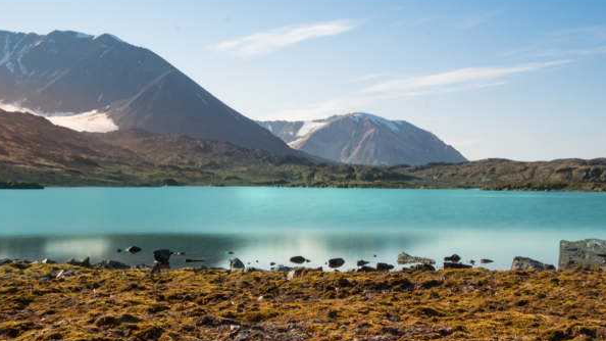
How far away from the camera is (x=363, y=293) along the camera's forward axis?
22.0 metres

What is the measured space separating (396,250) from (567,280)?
64.9 ft

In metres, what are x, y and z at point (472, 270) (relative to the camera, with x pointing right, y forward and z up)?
(9.25, 27.52, -5.40)

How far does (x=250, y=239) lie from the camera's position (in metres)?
50.2

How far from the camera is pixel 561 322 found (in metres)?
15.1

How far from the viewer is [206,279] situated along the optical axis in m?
26.5

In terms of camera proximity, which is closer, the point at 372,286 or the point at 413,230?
the point at 372,286

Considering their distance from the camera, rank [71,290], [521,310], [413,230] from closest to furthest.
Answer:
[521,310] < [71,290] < [413,230]

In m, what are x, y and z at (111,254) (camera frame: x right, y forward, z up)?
(-14.47, 40.56, -6.36)

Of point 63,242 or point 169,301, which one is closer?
point 169,301

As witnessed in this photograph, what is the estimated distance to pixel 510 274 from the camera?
26.0m

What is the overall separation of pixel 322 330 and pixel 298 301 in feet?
16.7

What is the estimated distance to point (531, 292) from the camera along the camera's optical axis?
20.5m

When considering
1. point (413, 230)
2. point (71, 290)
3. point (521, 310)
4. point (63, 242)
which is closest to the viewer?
point (521, 310)

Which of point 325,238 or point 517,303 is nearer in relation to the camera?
point 517,303

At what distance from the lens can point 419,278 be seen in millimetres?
24667

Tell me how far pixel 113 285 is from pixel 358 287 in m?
10.8

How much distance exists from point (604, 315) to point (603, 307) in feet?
4.21

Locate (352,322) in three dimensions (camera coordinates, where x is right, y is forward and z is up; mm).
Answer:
(1578, 16155, -4689)

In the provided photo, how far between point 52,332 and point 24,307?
6.14 m

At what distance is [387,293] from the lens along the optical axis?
859 inches

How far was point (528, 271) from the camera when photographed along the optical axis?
27041 mm

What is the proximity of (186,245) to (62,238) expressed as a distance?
12590 millimetres
